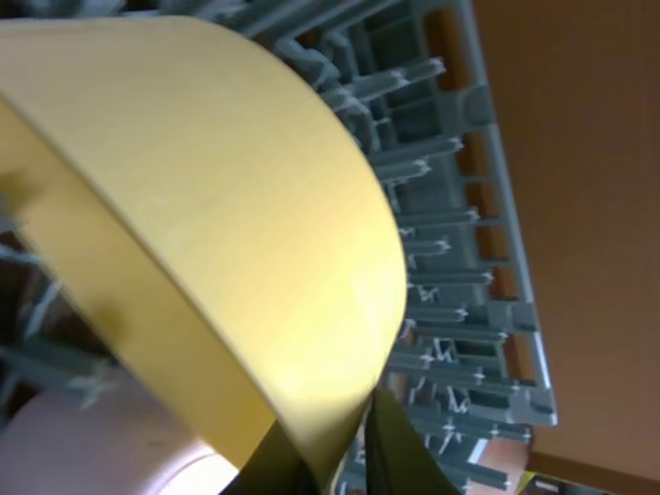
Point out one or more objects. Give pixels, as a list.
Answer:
- small yellow bowl [179, 206]

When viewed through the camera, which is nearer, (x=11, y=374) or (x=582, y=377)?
(x=11, y=374)

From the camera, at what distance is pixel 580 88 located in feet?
1.36

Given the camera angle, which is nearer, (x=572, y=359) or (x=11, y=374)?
(x=11, y=374)

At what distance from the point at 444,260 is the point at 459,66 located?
0.521 ft

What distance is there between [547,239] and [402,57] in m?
0.27

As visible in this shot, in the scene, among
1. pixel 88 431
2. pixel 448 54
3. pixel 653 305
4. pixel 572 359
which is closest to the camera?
pixel 88 431

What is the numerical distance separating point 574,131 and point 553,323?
225 mm

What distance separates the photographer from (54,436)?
7.18 inches

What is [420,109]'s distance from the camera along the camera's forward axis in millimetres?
347

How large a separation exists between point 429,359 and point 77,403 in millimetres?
288

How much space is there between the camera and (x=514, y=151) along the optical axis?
45.6 centimetres

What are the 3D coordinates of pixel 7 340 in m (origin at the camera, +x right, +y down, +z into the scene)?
(-0.134, 0.039, 0.188)

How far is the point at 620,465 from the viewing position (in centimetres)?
55.5

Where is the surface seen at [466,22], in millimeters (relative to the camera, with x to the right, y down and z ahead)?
(97, -158, 310)

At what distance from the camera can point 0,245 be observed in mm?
187

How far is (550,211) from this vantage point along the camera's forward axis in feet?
1.53

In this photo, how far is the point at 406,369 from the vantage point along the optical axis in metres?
0.38
